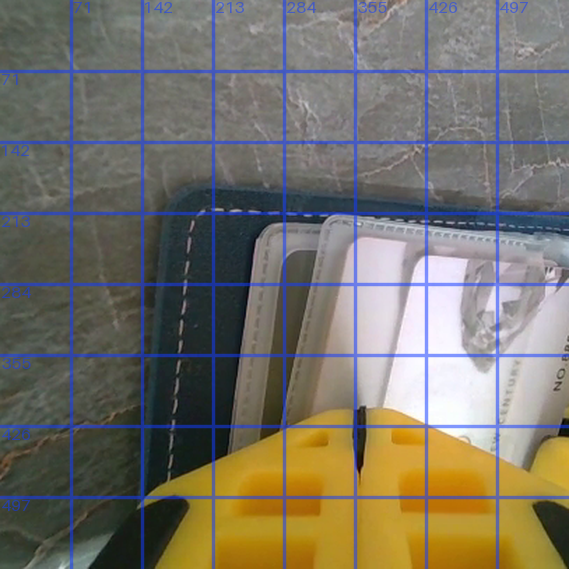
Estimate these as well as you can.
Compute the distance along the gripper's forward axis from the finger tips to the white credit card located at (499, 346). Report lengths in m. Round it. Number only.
0.02
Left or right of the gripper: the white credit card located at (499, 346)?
right
